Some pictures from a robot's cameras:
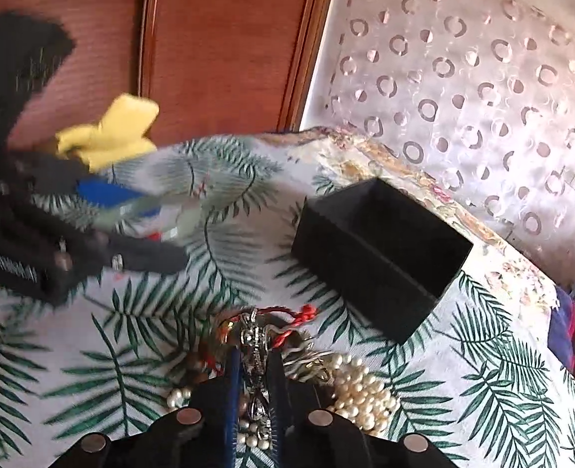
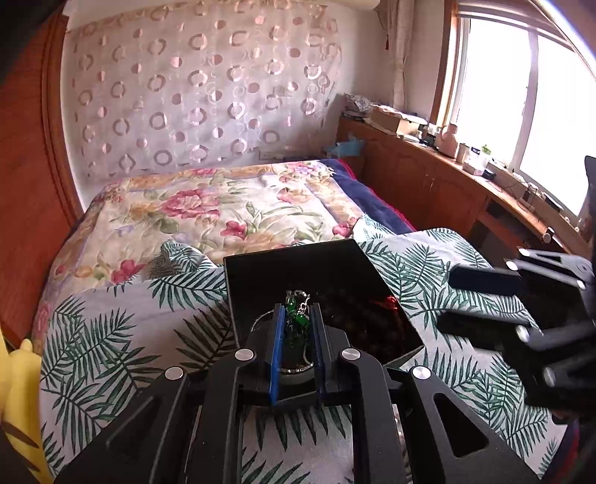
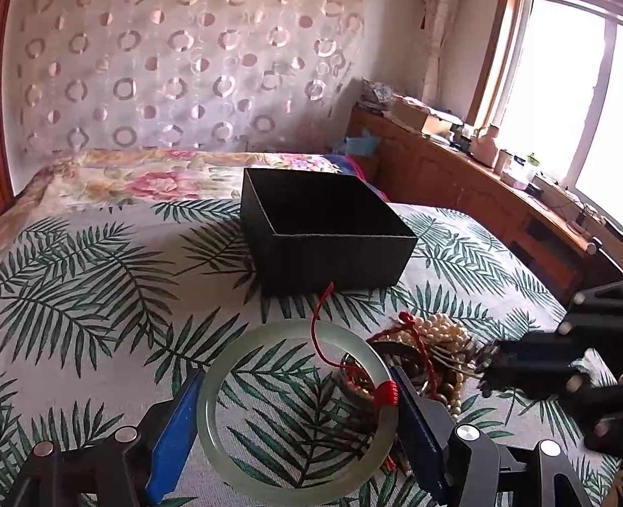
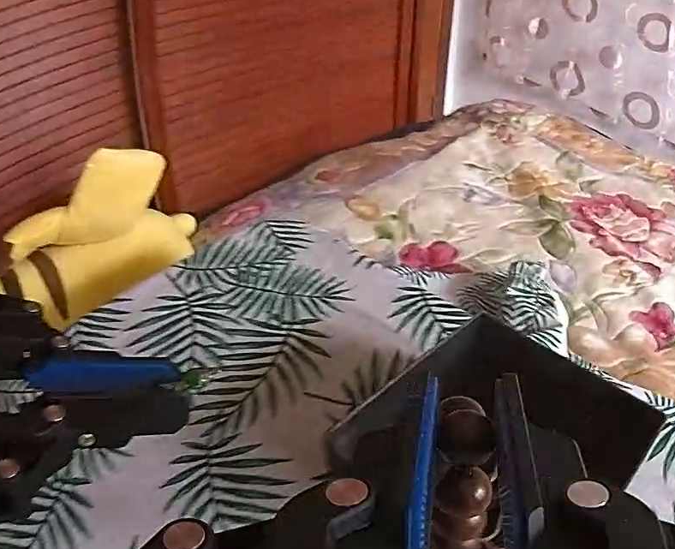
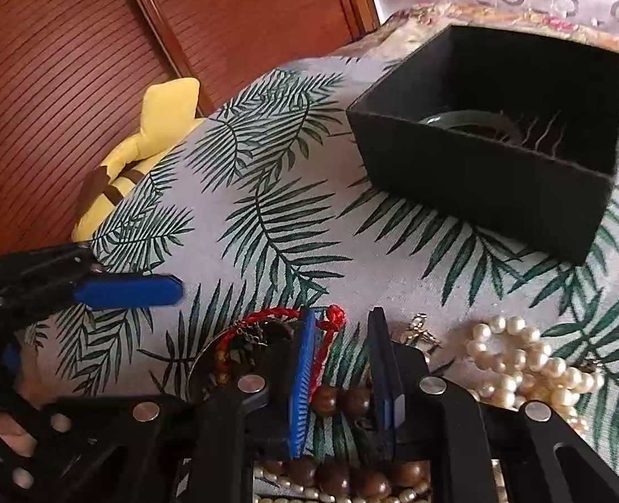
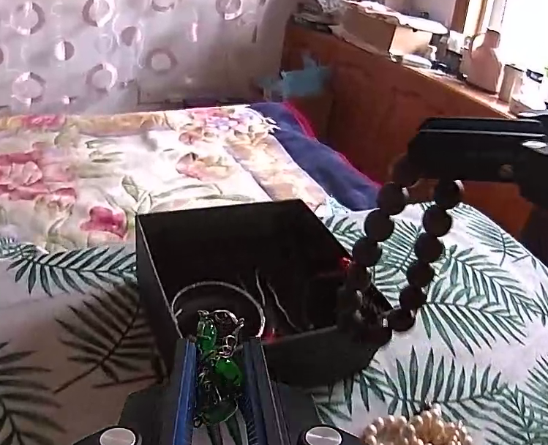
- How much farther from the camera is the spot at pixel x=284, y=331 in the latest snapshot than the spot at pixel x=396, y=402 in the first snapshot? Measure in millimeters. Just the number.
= 126
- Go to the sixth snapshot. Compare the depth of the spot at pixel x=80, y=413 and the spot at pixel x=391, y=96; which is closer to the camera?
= spot at pixel x=80, y=413
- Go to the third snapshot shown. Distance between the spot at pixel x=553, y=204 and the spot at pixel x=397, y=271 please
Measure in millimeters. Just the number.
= 1589
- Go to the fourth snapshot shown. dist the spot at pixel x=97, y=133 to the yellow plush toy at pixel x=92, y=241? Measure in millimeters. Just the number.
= 305
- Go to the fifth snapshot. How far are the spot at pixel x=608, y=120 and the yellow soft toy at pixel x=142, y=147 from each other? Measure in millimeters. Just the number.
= 650
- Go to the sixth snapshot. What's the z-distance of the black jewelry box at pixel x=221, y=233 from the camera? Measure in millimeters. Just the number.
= 322
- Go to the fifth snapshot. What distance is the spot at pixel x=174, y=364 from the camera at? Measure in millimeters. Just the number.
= 180
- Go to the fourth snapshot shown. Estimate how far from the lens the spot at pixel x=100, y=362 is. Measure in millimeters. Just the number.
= 180
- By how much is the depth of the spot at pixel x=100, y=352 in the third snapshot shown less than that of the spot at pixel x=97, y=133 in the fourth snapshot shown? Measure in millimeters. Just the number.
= 700
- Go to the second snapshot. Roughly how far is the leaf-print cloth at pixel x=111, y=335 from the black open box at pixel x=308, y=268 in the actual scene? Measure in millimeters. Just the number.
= 223
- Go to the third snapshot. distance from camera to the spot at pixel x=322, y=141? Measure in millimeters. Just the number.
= 2215
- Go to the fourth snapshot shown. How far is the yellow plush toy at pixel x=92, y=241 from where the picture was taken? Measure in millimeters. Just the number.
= 657
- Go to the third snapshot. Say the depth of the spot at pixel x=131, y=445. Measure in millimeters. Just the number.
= 58
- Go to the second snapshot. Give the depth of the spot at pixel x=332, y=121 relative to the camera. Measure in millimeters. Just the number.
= 1873
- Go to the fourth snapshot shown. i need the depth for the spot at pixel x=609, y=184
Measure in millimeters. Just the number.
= 1110
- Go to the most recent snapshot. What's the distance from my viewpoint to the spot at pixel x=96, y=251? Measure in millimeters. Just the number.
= 339
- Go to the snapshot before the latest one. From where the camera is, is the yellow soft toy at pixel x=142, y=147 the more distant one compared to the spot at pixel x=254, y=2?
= No.
